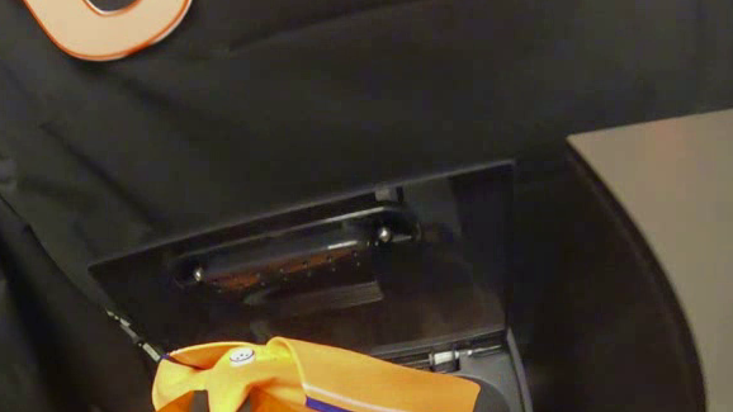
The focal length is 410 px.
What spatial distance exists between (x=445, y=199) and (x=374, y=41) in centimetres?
36.0

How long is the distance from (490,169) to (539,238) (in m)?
0.612

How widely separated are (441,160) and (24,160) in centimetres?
77.0

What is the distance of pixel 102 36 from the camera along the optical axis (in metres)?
0.487

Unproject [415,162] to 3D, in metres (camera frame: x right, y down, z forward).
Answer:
(0.087, -0.083, 0.703)

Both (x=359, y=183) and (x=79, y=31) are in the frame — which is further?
(x=359, y=183)

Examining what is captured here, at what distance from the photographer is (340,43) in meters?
0.562

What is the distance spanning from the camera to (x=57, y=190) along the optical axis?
62.7 cm

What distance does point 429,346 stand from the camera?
1.403 feet

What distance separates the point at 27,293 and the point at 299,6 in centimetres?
79.1

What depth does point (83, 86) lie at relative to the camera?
54.4 centimetres

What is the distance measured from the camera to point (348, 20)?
54.0 cm

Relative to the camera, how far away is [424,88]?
620 millimetres

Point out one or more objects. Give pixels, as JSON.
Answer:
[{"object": "orange garment", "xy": [360, 410]}, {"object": "pale panel", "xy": [715, 263]}]

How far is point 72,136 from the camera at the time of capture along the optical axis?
601 mm

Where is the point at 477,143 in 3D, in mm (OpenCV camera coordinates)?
(200, -120, 688)

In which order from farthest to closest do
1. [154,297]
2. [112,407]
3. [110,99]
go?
[112,407] > [110,99] > [154,297]

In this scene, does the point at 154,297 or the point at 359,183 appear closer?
the point at 154,297
